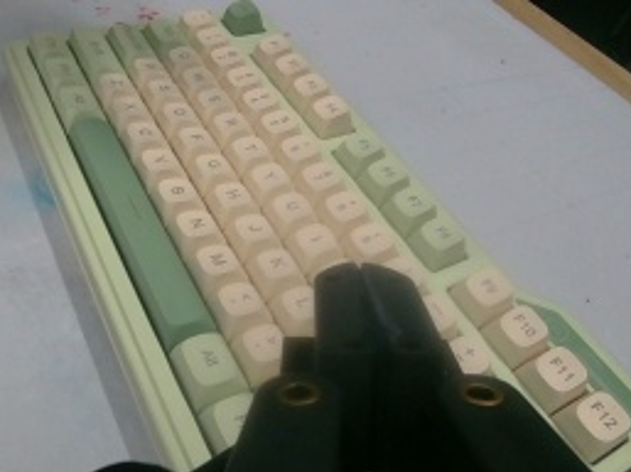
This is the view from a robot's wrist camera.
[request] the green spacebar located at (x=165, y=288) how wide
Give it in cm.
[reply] 1.7 cm
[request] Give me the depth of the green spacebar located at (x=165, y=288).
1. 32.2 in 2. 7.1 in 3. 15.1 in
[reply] 2
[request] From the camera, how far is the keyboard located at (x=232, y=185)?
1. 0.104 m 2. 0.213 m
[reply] 2
